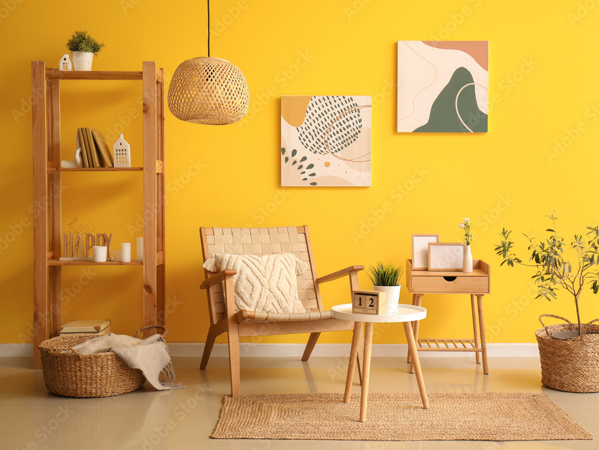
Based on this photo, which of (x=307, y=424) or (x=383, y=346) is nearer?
(x=307, y=424)

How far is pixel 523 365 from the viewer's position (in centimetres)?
316

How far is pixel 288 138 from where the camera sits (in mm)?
3398

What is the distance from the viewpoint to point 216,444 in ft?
6.72

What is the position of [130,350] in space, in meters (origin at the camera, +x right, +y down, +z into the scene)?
(-0.83, 0.61, 2.61)

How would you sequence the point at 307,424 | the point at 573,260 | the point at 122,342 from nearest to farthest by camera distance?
the point at 307,424 < the point at 122,342 < the point at 573,260

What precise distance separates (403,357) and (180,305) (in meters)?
1.47

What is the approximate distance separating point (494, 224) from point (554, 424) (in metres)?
1.48

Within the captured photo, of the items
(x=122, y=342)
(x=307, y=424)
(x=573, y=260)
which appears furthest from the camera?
(x=573, y=260)

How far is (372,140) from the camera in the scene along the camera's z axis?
3414mm

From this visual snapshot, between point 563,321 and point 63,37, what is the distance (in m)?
3.72

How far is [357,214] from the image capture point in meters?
3.42

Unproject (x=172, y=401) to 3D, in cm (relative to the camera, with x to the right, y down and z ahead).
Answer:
(-61, 84, 255)

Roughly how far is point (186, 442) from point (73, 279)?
1.77 meters

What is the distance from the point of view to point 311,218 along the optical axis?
11.3 ft

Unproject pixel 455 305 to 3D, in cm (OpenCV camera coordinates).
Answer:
(101, 52, 340)

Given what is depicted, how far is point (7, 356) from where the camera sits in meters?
3.40

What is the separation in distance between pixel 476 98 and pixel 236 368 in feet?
7.29

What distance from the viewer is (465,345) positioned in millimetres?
3275

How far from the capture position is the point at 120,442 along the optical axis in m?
2.06

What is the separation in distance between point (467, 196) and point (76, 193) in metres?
2.52

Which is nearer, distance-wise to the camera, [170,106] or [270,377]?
[170,106]

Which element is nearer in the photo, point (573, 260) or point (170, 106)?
point (170, 106)
